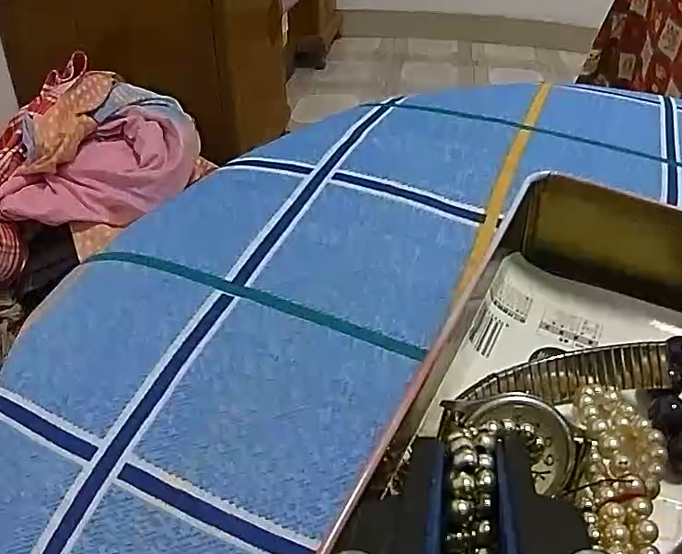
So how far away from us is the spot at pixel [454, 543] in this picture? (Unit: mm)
100 mm
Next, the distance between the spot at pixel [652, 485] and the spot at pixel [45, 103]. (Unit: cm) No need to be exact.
104 cm
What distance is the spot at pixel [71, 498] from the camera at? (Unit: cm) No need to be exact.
14 cm
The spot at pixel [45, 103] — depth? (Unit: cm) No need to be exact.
88 cm
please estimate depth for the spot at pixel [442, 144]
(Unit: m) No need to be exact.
0.27 m
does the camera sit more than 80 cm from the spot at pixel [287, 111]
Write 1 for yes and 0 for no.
1
